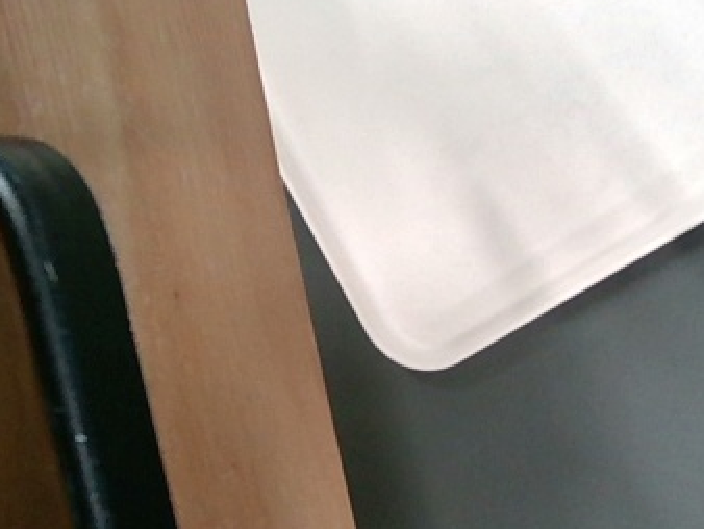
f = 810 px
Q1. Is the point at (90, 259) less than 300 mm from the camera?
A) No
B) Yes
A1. B

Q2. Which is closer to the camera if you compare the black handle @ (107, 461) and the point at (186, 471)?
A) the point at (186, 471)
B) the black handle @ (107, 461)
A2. B

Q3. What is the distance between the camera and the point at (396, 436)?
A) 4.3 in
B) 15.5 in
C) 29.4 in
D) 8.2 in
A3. B

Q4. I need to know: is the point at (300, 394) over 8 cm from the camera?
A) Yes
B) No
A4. A

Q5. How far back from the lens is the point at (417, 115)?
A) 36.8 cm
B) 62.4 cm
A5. A

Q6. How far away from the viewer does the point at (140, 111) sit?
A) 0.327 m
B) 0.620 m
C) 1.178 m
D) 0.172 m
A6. D

